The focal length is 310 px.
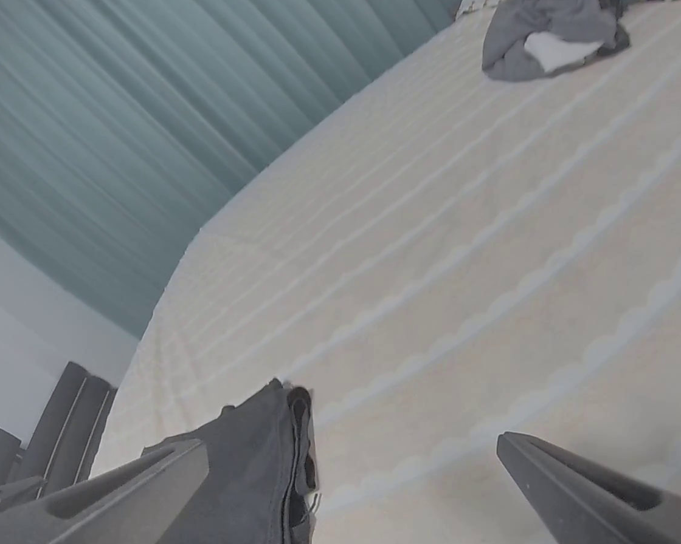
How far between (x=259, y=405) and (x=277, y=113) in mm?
1518

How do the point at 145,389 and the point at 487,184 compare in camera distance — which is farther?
the point at 145,389

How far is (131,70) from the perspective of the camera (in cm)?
124.4

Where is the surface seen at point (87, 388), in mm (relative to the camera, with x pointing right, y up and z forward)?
(-1693, -759, 1671)

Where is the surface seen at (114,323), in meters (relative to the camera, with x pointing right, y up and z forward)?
(-1.737, -0.382, 2.083)

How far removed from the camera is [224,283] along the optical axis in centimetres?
67.2

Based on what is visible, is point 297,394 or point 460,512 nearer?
point 460,512

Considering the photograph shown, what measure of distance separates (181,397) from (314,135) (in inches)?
39.36

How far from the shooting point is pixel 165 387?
535 mm

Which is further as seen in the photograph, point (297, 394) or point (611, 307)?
point (297, 394)

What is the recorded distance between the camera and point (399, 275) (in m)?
0.319

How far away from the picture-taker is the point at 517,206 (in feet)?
0.892

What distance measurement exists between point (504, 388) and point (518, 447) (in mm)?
118

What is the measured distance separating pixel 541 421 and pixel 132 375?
2.986ft

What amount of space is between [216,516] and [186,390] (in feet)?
0.905

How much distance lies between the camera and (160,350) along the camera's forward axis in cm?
69.5

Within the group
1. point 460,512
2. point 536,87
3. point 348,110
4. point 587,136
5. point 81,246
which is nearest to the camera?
point 460,512

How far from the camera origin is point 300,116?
4.923ft

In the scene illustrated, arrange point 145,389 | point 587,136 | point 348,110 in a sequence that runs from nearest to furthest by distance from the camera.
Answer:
point 587,136 < point 145,389 < point 348,110

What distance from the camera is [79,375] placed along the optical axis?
1.684m

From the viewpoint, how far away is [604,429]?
12.7 centimetres

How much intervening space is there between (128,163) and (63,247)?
830 millimetres

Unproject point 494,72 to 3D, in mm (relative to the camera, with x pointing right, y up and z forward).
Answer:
(263, 348, 461)
